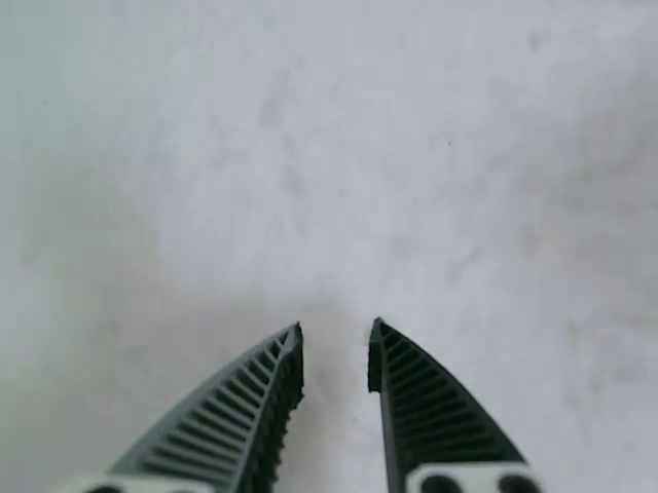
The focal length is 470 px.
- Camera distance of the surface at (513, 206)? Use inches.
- The depth is 6.0in.
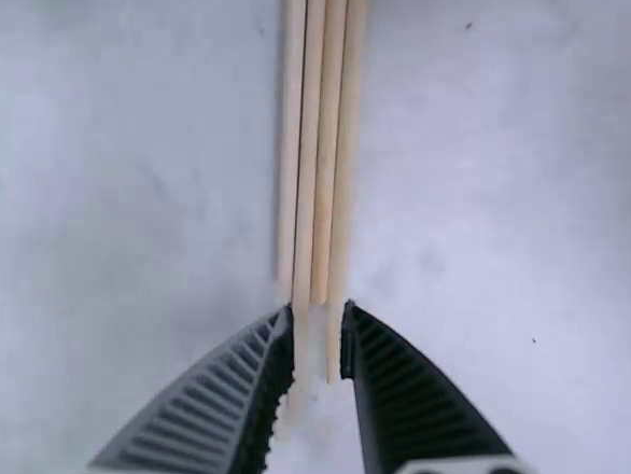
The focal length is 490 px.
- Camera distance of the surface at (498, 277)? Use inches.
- The depth is 6.3in.
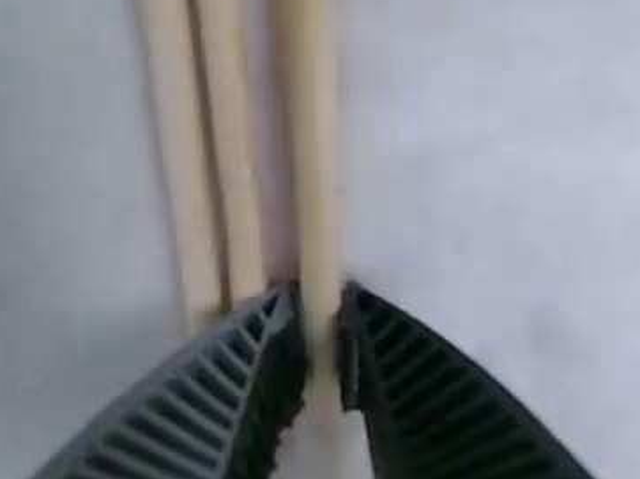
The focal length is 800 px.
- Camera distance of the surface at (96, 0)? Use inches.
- The depth is 4.0in.
